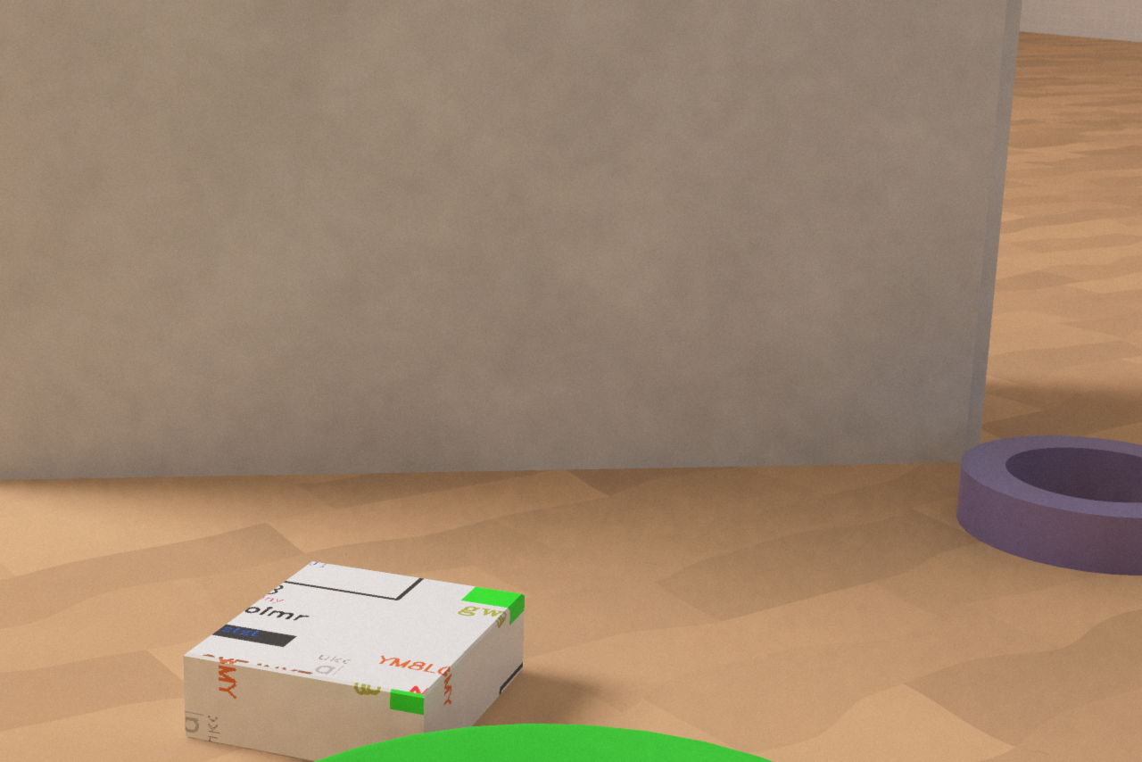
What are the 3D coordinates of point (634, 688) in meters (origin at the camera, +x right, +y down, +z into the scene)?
(0.021, 0.101, 0.576)

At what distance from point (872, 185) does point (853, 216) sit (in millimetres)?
16

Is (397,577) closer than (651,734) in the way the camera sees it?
No

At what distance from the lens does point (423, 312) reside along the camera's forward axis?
2.535 ft

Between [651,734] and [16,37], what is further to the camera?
[16,37]

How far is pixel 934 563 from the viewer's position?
27.50 inches

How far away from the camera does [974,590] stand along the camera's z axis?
672 mm

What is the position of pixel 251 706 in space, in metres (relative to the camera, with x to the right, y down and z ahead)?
(-0.095, 0.097, 0.520)

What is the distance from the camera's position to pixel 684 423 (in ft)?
2.642

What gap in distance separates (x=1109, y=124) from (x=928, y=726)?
1950 millimetres

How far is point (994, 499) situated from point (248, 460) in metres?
0.322

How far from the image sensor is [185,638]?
604 millimetres

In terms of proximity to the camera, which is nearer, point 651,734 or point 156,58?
point 651,734

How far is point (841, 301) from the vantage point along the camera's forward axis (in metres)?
0.802

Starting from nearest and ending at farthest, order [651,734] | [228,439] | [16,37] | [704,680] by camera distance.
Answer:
[651,734], [704,680], [16,37], [228,439]

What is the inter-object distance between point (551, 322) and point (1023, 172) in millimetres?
1188

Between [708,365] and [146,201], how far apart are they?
0.850 ft

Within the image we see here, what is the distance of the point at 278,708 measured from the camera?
51.7 cm

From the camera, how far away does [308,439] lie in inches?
30.68

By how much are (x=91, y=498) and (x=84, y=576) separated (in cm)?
9.2

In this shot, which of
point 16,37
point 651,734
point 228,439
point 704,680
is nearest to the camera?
point 651,734

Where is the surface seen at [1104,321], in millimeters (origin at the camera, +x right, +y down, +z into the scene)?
(349, -39, 1147)

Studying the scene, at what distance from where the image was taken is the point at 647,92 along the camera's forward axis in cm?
76.3
